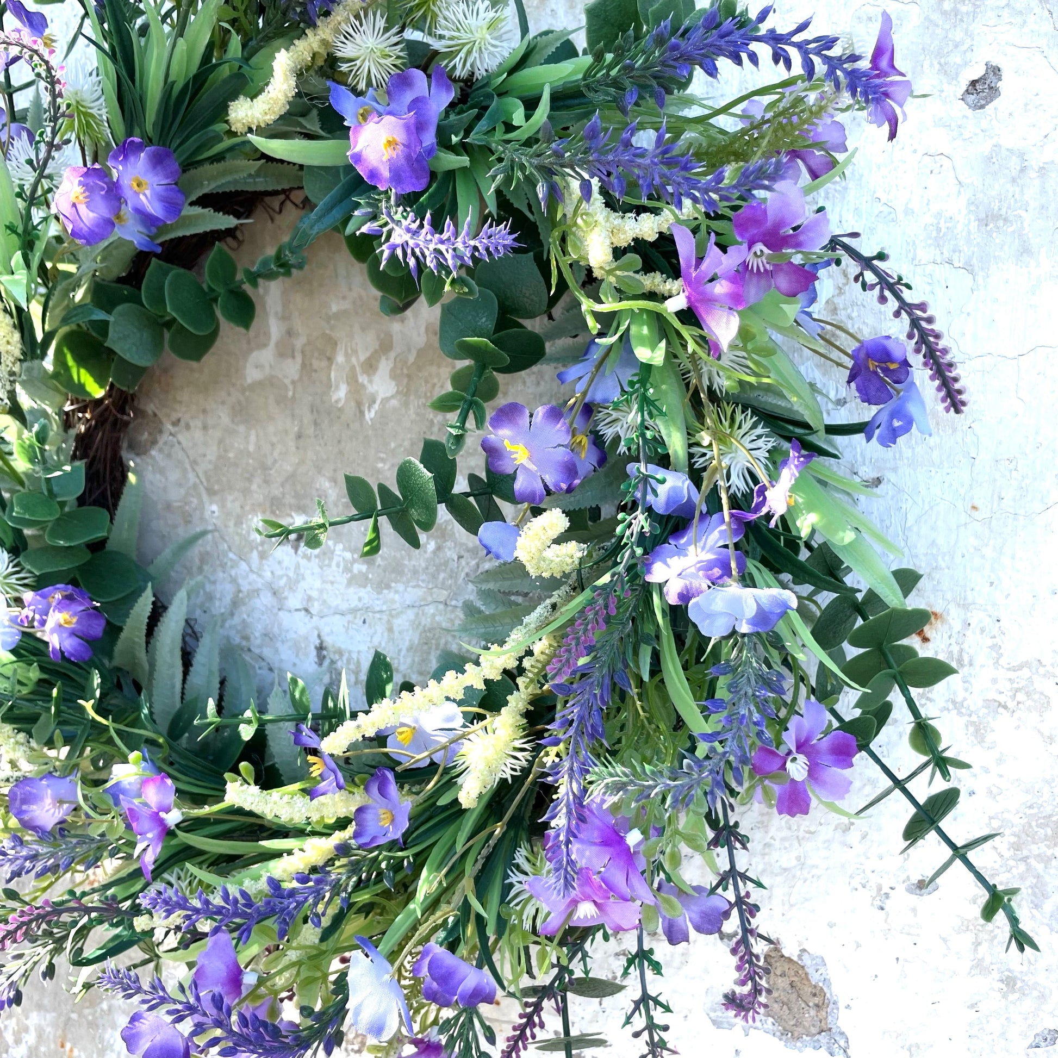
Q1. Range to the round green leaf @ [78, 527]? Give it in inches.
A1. 28.5 in

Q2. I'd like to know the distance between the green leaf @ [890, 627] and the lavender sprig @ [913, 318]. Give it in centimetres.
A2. 12.8 cm

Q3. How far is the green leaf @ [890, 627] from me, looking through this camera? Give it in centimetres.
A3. 62.0 cm

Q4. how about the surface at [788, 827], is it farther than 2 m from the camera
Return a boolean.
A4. false

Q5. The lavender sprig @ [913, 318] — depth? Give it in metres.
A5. 0.591 m

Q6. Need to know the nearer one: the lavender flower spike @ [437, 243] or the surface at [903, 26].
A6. the lavender flower spike @ [437, 243]

